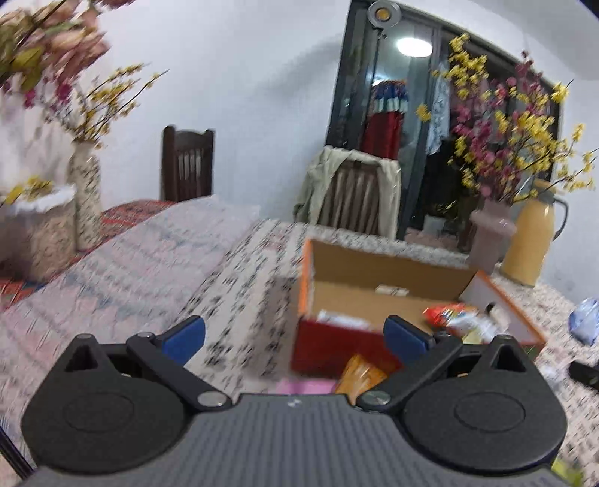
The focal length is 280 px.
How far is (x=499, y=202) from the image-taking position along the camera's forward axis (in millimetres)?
597

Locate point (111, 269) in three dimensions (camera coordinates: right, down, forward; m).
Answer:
(-0.269, 0.031, 0.343)

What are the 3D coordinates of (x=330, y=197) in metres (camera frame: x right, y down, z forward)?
(0.185, -0.271, 1.486)

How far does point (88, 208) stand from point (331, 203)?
1.250m

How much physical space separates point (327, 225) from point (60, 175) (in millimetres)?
1308

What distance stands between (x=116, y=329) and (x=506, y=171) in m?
0.819

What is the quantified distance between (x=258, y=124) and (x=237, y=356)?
5.846 feet

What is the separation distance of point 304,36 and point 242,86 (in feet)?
2.443

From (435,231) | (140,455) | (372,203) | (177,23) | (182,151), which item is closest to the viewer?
(140,455)

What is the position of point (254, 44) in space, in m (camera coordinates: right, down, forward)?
(-0.245, -1.213, 1.326)

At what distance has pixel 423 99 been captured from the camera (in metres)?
1.959

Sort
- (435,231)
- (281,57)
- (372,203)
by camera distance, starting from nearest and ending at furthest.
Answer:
(372,203) < (281,57) < (435,231)

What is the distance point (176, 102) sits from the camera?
82.2cm

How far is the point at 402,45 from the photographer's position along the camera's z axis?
1.747m

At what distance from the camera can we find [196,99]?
95.7 centimetres

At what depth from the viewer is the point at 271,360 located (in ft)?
0.903

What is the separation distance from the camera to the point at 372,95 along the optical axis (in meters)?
1.427

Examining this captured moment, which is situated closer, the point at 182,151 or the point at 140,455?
the point at 140,455

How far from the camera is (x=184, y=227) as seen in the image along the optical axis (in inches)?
20.97

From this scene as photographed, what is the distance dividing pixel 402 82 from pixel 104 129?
155.6 centimetres

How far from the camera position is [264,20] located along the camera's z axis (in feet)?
4.512

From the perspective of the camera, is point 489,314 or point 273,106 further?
point 273,106

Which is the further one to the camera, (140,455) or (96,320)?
(96,320)
